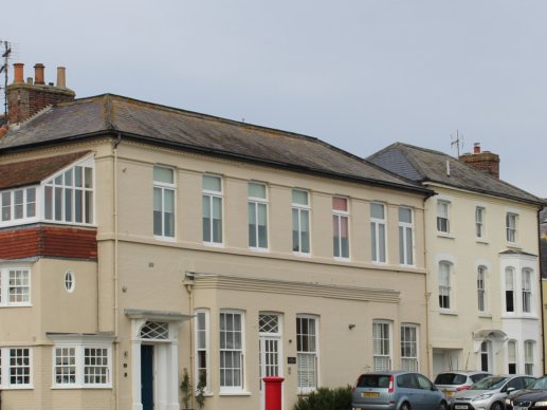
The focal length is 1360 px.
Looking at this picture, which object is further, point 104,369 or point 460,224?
point 460,224

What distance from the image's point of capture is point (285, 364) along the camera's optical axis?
44.3 m

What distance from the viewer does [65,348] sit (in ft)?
124

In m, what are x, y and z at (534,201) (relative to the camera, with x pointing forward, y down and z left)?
(58.55, -0.16, -11.26)

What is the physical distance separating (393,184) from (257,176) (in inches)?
282

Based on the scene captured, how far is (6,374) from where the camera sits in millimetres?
37950

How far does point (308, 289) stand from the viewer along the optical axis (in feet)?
149

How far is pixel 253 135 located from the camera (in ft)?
157

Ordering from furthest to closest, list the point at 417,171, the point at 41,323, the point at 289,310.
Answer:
the point at 417,171 > the point at 289,310 > the point at 41,323

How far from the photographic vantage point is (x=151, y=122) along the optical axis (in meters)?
42.9

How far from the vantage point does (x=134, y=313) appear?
3932cm

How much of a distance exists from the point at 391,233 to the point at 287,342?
26.7 feet

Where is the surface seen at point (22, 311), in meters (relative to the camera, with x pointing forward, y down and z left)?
(37.85, 2.97, 7.00)

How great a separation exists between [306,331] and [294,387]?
2052mm

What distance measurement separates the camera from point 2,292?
38237mm

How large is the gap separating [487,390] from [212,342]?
29.4 feet

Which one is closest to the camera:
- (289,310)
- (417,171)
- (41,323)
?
(41,323)

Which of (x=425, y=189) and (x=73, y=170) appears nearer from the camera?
(x=73, y=170)

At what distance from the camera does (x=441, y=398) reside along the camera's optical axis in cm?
4322

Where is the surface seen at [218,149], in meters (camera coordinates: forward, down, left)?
(42.97, -1.76, 1.74)

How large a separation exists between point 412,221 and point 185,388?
14427 millimetres

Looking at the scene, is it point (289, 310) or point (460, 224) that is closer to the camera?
point (289, 310)

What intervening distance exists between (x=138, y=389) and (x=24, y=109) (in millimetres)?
10691
